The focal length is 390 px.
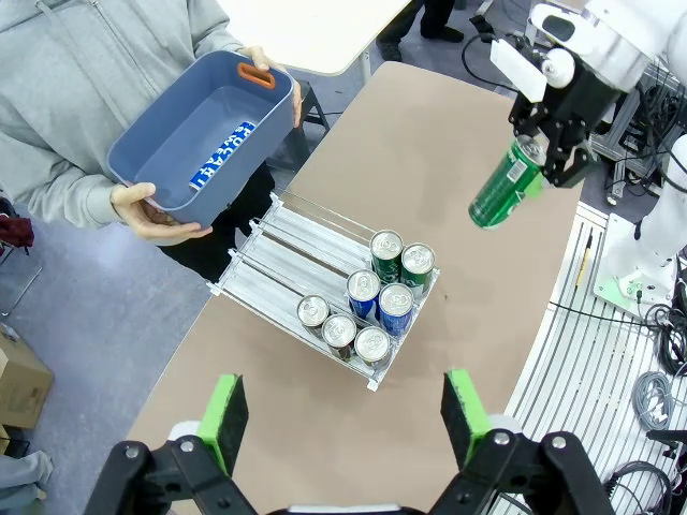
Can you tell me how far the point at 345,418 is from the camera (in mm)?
632

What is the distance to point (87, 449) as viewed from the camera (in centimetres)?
146.4

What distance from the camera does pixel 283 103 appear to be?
21.41 inches

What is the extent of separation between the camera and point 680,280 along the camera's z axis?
0.730 meters

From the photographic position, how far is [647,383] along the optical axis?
0.665 m

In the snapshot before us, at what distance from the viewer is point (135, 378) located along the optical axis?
1618 millimetres

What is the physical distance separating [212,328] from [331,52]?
0.842 metres

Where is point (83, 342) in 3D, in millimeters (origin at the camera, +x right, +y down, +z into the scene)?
(-1406, 440, 1715)

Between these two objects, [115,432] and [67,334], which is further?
[67,334]

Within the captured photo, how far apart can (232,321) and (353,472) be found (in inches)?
14.29

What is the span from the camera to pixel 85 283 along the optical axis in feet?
6.121

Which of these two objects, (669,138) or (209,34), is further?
(669,138)

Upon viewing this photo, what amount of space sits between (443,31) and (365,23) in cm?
157.2

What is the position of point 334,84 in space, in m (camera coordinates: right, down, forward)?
(-0.065, -1.097, 2.231)

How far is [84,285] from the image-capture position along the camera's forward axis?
1.864 metres

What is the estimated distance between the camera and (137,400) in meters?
1.567

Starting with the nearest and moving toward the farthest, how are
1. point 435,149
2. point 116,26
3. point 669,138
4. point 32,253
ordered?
point 116,26 < point 435,149 < point 669,138 < point 32,253

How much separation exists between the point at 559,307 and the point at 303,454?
0.636 m

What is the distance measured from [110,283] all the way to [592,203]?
2.595 m

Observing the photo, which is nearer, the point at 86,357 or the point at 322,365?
the point at 322,365

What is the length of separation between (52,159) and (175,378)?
47.0cm

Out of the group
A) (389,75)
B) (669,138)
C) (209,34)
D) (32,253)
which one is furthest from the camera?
(32,253)

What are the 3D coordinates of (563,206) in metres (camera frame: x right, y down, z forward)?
(0.474, -0.118, 0.744)
